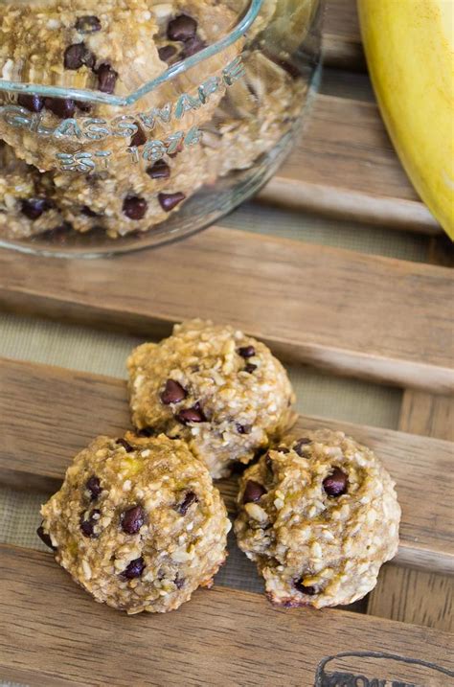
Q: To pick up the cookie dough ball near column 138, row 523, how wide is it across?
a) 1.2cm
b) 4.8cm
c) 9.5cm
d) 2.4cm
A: b) 4.8cm
